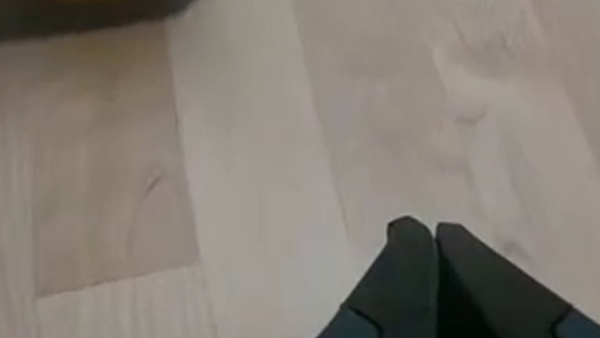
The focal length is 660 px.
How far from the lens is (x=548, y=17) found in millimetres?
249

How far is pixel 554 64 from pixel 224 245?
13.9 centimetres

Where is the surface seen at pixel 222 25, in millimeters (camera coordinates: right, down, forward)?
(-27, -52, 241)

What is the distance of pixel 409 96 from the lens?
233 millimetres

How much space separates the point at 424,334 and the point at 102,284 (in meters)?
0.154

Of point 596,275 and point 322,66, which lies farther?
point 322,66

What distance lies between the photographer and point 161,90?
23.0 centimetres

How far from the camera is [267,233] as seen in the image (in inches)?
8.34

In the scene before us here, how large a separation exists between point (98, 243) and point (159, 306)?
28 millimetres

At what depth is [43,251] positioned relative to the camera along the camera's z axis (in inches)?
8.17

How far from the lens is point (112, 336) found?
0.199 meters

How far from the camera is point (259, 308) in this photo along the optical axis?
20.3cm

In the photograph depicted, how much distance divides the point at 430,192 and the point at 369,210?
0.022 meters

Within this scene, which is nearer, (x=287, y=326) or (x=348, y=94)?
(x=287, y=326)

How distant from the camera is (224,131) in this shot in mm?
225

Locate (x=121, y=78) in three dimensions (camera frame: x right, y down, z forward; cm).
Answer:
(-6.0, -3.1, 23.1)

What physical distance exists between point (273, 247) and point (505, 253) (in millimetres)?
76

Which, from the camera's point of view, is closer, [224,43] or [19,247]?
[19,247]

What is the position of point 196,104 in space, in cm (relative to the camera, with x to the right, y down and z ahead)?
(-3.4, -2.2, 22.8)

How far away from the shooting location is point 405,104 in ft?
0.759

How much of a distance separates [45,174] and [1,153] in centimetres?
1.6
